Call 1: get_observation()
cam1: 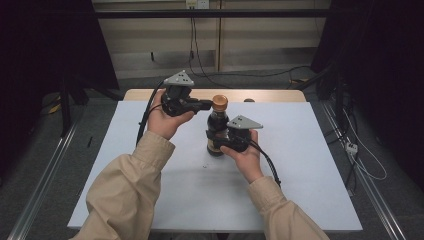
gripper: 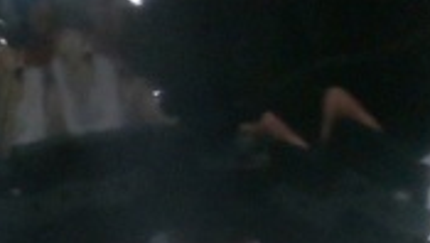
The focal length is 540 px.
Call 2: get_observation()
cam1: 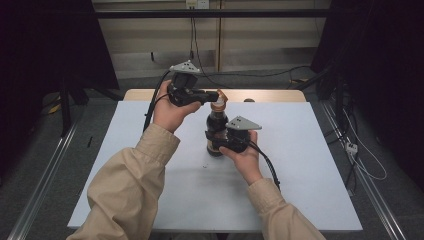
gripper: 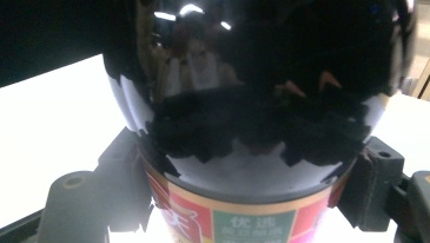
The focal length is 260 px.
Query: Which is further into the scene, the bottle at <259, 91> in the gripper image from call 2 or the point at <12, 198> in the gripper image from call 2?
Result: the point at <12, 198> in the gripper image from call 2
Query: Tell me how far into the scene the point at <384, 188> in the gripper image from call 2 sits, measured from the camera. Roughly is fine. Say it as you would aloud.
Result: three inches
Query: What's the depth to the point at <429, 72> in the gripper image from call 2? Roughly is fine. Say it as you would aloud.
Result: forty-six inches
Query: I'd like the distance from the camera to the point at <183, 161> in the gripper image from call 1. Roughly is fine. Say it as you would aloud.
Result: two inches
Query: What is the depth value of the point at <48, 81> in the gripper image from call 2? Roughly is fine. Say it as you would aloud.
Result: fifteen inches
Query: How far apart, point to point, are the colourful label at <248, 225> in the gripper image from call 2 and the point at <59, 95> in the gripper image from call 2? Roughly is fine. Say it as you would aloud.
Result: fourteen inches
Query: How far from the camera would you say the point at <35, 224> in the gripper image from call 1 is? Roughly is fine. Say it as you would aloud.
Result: two inches
